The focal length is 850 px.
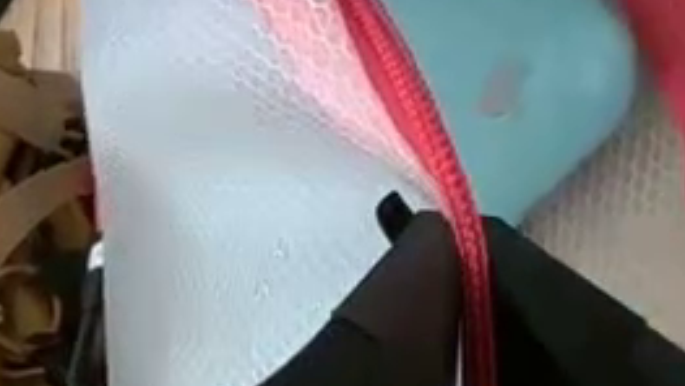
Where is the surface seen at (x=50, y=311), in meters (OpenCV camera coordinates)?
(-0.108, 0.043, 0.325)

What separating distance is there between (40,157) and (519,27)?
255mm

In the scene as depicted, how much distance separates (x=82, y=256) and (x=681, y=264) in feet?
0.788

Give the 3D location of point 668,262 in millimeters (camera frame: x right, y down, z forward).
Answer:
(66, 14, 168)

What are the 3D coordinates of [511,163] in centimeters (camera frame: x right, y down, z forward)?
(3.5, -0.6, 17.2)

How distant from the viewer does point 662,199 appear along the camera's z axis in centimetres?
17.1

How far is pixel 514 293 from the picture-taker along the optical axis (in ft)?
0.266

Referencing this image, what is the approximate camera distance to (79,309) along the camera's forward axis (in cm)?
32.9

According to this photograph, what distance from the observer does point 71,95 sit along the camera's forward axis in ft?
1.224

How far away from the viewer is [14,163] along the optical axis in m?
0.373

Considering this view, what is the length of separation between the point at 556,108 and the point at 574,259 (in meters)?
0.037

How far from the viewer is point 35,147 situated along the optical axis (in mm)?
365

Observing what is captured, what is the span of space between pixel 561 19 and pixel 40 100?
25.9 centimetres

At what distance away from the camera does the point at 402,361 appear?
0.219 feet

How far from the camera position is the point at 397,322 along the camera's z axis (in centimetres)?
7.3

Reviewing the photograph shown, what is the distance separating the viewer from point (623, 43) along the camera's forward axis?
0.549 ft
